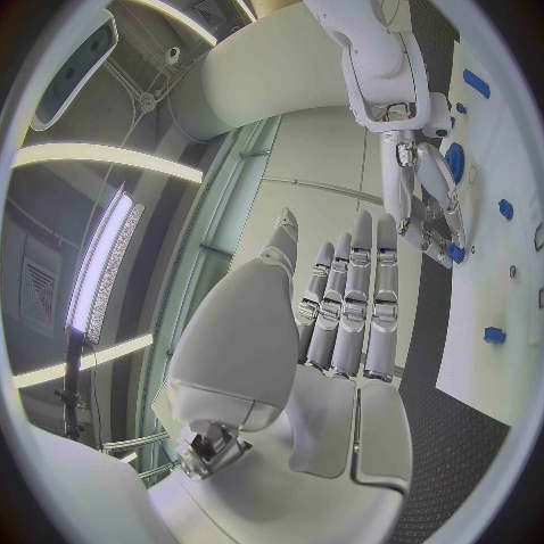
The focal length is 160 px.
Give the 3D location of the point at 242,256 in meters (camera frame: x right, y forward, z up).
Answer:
(-0.235, 1.237, 0.099)

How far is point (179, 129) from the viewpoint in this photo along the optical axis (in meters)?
1.413

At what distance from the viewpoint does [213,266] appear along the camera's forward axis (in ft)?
6.130

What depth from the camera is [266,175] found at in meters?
1.288

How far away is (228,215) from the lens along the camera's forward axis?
6.102 feet

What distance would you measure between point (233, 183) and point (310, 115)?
1153 mm

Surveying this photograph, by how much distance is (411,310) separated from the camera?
71.4cm

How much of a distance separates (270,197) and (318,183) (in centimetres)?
39.9

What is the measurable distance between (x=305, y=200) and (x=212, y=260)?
4.332 feet

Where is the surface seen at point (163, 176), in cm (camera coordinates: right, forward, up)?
(-131.1, 147.2, 92.1)

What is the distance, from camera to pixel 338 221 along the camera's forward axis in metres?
0.976

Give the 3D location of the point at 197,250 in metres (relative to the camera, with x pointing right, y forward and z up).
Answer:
(-0.974, 1.885, 0.222)

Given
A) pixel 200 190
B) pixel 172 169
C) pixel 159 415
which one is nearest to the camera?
pixel 159 415

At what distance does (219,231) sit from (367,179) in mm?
1675

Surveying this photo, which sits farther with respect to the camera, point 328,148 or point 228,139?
point 228,139

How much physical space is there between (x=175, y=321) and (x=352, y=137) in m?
2.619

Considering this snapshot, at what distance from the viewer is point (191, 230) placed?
1732 millimetres

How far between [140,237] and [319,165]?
1.998 m

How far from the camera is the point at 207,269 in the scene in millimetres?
1905

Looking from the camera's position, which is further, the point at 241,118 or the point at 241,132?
the point at 241,132

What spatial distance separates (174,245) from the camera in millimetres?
1565

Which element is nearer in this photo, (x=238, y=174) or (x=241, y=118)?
(x=241, y=118)

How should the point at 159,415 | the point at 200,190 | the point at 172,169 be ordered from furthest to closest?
the point at 200,190 → the point at 172,169 → the point at 159,415
